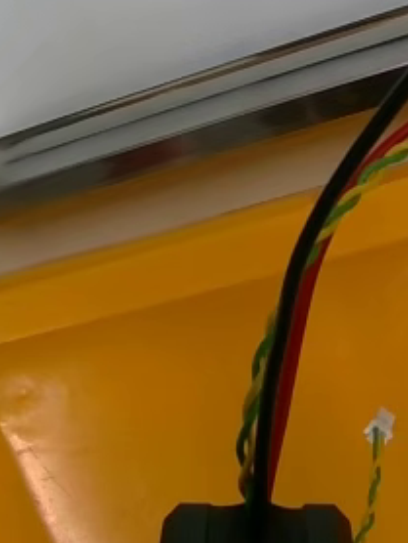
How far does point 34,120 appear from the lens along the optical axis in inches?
10.56

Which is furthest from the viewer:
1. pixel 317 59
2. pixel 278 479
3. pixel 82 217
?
pixel 278 479

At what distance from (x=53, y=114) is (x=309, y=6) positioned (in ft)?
0.313

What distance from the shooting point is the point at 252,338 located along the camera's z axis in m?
0.295

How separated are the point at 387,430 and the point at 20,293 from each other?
0.151 m

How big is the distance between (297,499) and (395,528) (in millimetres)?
41

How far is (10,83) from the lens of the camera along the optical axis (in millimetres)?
264

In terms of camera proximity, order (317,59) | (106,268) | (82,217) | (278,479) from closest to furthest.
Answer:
(106,268), (317,59), (82,217), (278,479)

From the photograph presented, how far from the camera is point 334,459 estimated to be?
31.1 cm

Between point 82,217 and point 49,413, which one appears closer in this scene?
point 82,217

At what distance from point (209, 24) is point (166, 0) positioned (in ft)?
0.052

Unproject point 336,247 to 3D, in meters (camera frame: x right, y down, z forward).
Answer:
(0.035, -0.007, 0.204)

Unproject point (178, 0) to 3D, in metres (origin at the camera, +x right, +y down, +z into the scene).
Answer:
(-0.009, -0.088, 0.243)

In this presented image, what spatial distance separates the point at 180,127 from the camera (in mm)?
236

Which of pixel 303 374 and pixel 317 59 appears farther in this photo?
pixel 303 374

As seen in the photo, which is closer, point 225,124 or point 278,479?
point 225,124

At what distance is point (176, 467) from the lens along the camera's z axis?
324 mm

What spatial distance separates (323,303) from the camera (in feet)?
0.933

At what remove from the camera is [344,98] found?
222mm

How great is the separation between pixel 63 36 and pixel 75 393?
5.50 inches

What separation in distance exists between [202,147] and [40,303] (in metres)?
0.066

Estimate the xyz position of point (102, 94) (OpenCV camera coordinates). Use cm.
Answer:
(-3.5, -6.0, 26.1)

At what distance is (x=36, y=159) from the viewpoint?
0.841 feet
